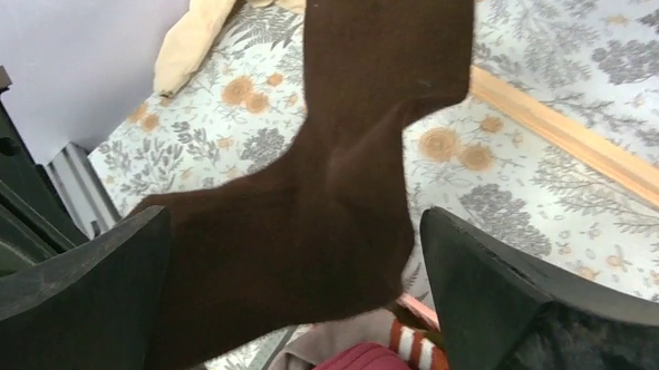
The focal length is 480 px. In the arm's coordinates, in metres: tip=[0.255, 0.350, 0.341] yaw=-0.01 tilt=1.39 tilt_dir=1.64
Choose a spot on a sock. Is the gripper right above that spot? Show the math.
Sock: pixel (345, 176)
Going straight down, the gripper lands at: (303, 225)
Gap right in the image ≈ 0.015 m
Gap up in the image ≈ 0.013 m
Image right, in the arm's axes = (cos(yaw), sin(yaw)) = (cos(-0.01), sin(-0.01)) = (1.000, -0.010)
Image up, in the arm's axes = (-sin(yaw), cos(yaw)) = (0.010, 1.000)
Move = gap right × image right + gap up × image up = 0.015 × (1.000, -0.010) + 0.013 × (0.010, 1.000) = (0.015, 0.013) m
Goal = tip + move = (0.255, 0.350) + (0.015, 0.013) = (0.270, 0.363) m
Distance to move = √(0.015² + 0.013²) = 0.01985 m
Lined up (within 0.02 m)? 0.01985 < 0.02, so yes
